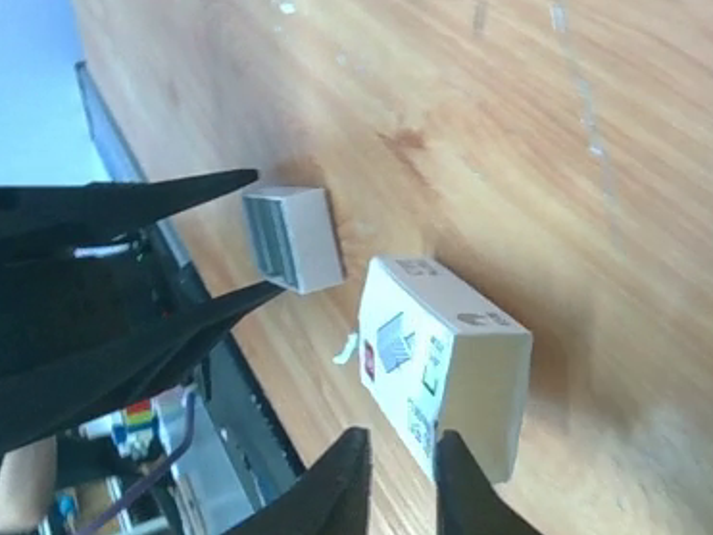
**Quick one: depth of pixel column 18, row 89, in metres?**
around 0.809 m

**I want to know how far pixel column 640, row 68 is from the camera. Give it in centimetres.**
around 11.5 cm

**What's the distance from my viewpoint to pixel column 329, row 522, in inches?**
around 3.8 in

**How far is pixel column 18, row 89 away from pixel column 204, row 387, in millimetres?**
around 415 mm

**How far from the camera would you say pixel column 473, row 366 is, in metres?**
around 0.150 m

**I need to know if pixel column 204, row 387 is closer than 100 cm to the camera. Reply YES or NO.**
YES

